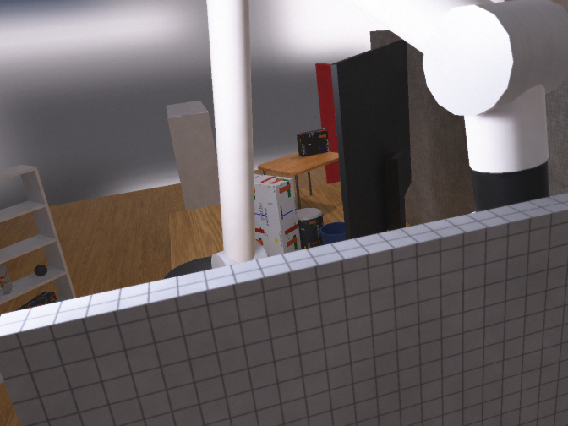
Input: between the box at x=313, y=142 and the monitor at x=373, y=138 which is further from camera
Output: the box
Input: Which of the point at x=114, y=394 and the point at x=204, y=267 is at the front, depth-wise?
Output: the point at x=114, y=394
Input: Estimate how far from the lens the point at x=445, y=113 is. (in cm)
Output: 127.9cm
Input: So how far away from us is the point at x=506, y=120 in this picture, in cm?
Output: 30.3cm
